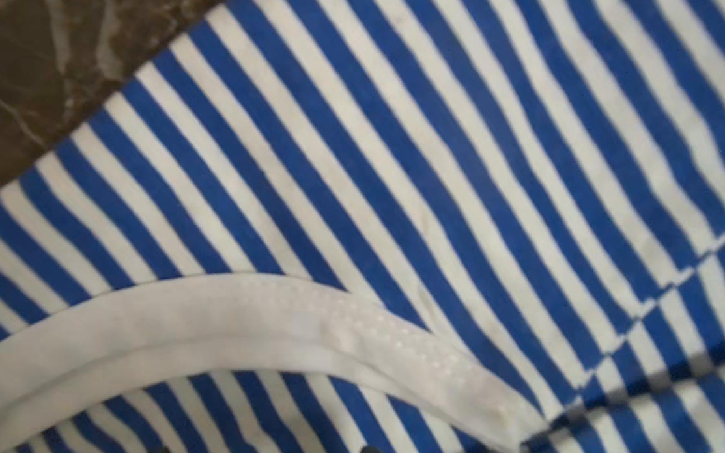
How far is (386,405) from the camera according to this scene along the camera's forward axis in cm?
10.5

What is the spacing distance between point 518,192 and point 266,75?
5.7 cm

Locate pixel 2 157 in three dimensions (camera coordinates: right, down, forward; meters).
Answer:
(-0.082, -0.015, 0.085)

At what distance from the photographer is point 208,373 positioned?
97 mm

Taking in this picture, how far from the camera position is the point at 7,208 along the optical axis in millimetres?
79

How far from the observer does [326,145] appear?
92 millimetres

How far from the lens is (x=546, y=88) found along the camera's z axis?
0.326ft

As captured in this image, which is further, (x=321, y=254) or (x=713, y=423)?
(x=713, y=423)

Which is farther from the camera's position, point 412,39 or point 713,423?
point 713,423

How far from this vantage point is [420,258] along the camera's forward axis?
100mm

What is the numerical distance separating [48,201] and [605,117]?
0.385ft

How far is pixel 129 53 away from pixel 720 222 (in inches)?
5.10

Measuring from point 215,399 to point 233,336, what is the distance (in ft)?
0.055

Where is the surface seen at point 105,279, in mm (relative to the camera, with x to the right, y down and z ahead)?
(-56, 11, 86)

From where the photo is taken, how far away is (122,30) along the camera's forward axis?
3.39 inches

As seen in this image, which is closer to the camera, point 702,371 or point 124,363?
point 124,363

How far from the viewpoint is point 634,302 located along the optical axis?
110 mm
